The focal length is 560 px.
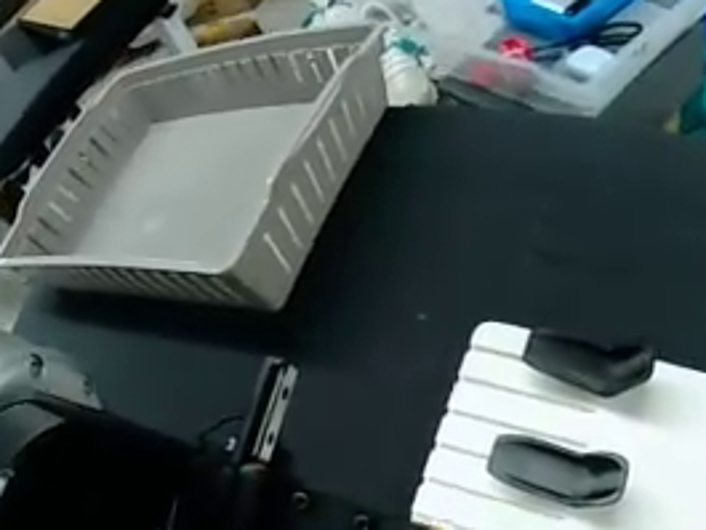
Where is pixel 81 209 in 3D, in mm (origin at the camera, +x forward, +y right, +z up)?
(573, -300, 81)

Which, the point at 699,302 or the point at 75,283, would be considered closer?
the point at 699,302

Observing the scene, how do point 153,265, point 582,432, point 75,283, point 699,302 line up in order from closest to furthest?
point 582,432 < point 699,302 < point 153,265 < point 75,283

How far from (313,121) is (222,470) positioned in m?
0.260

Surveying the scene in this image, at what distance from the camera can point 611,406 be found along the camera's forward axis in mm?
266

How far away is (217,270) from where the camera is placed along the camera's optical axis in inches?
12.98

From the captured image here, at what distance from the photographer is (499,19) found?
75.8 centimetres

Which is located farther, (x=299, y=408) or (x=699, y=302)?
(x=299, y=408)

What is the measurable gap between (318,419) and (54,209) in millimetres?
402

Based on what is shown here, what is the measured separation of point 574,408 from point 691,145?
23.0 centimetres

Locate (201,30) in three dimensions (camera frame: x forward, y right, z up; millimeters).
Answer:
(2199, -681, 1020)

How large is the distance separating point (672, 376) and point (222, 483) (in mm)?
235

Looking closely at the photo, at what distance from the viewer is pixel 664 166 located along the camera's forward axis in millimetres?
353

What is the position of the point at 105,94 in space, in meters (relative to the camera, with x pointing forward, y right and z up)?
(0.579, -0.285, 0.209)

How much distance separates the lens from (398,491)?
292 mm

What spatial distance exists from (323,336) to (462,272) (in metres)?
0.099

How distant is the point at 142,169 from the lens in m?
0.589

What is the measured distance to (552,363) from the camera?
267 millimetres

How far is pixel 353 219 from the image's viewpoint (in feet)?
1.377

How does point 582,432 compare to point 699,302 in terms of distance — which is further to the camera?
point 699,302

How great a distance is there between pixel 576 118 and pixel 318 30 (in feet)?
0.734

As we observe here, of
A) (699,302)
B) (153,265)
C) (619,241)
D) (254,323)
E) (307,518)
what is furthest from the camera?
(254,323)

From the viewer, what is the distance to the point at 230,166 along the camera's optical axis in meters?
0.519
